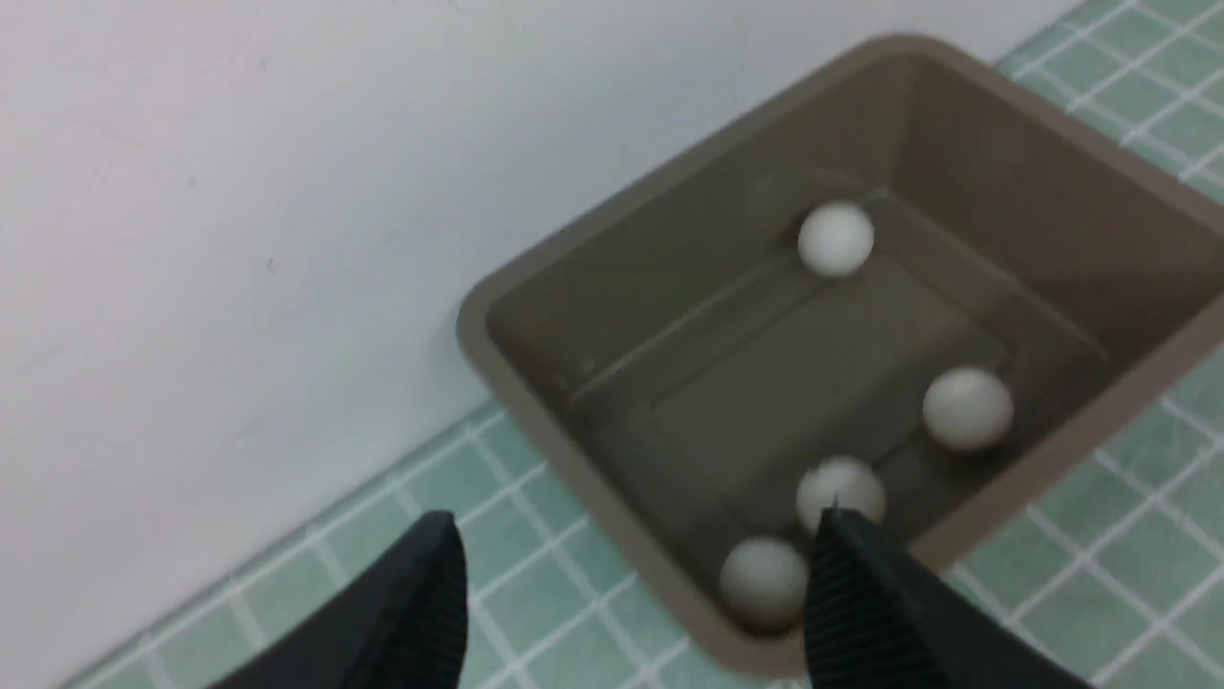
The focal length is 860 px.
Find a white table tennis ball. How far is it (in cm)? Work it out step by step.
Position in the image: (967, 405)
Edge pixels: (937, 378), (998, 440)
Size in pixels = sqrt((998 - 937)^2 + (440 - 378)^2) = 87 px
Physical size: about 4.2 cm
Distance from the camera = focal length * physical size / size in pixels = 860 * 4.2 / 87 = 41.5 cm
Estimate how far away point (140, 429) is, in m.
0.331
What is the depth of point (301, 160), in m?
0.292
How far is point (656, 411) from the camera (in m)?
0.468
